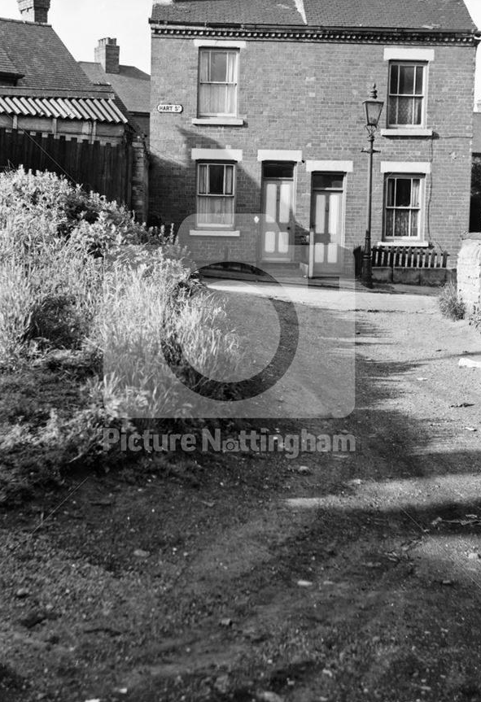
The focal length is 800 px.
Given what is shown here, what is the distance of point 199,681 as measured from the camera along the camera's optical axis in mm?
3220

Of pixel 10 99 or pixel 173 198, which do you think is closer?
pixel 10 99

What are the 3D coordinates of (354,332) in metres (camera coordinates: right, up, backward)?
(1.65, 0.27, -11.65)

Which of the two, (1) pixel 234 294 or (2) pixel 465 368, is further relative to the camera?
(1) pixel 234 294

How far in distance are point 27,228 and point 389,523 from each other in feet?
19.2

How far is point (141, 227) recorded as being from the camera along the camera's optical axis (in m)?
11.3

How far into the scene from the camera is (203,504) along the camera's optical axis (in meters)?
4.96

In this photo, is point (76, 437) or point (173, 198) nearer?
point (76, 437)

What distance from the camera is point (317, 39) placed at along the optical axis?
22.0 m

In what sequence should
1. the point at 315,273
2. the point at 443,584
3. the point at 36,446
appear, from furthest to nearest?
the point at 315,273
the point at 36,446
the point at 443,584

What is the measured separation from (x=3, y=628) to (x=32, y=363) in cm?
295

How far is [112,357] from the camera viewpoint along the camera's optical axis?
5.96 metres

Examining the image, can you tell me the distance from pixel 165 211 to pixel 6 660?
65.4 ft

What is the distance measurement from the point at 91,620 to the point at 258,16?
846 inches

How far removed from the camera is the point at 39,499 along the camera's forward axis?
4.64 metres

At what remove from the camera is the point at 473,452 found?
21.5 feet

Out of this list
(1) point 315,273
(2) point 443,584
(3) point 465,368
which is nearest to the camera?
(2) point 443,584

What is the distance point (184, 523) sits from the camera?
4.68m

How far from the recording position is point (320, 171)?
2252cm

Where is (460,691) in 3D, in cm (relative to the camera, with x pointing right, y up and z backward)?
(89, -139, -332)

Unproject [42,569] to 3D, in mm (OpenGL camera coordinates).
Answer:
(-983, -1088, -4006)

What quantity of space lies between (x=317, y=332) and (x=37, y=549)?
24.1 feet

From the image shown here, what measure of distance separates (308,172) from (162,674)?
20.3 metres
